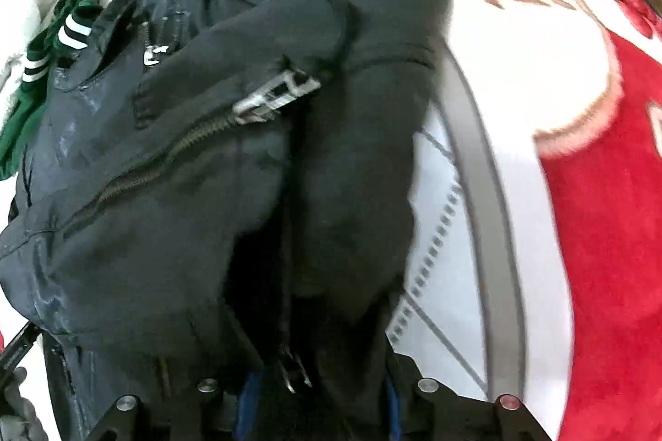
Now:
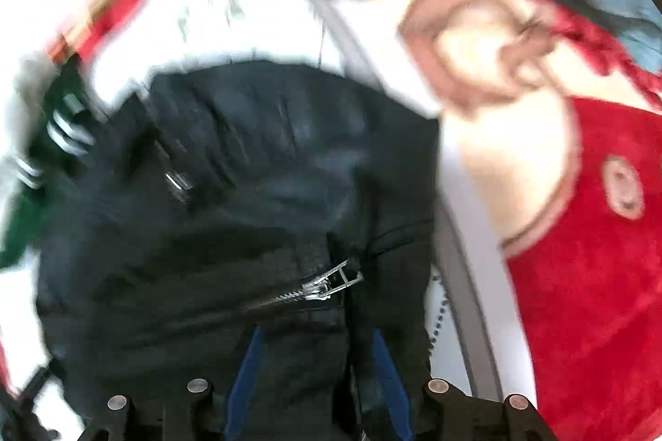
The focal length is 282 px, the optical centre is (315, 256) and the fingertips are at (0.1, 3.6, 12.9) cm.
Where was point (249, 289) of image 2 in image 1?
[181, 129]
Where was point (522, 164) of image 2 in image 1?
[557, 64]
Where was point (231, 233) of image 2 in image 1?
[182, 78]
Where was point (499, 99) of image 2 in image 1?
[529, 0]
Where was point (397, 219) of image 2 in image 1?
[379, 40]
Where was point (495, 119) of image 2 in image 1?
[524, 14]
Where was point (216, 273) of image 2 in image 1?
[155, 121]
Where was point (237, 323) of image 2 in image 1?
[163, 176]
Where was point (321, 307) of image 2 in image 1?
[258, 133]
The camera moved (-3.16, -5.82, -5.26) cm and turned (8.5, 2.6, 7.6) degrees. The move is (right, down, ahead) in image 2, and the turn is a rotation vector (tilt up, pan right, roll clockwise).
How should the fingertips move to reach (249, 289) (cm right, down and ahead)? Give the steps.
In image 1: (181, 129)
Lens distortion: too large to triangulate
Estimated depth ~ 17.1 cm
Right of the camera = (x - centre x) * depth / focal length = (249 - 315) * 17.1 / 282 = -4.0 cm
Down from the camera = (y - centre y) * depth / focal length = (289 - 256) * 17.1 / 282 = 2.0 cm
From the fingertips = (right, down, depth) - fingertips = (-4.0, 2.0, 17.1) - (0.1, 3.6, 12.9) = (-4.1, -1.6, 4.2) cm
Is that point where the fingertips would close? no
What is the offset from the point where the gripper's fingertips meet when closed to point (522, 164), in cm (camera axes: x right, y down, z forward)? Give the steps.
In image 1: (557, 64)
Lens distortion: too large to triangulate
Estimated depth ~ 18.0 cm
Right of the camera ~ 17.4 cm
Down from the camera ~ -7.7 cm
From the fingertips = (right, down, depth) - fingertips = (17.4, -7.7, 18.0) - (0.1, 3.6, 12.9) = (17.3, -11.3, 5.1) cm
Is that point where the fingertips would close? no
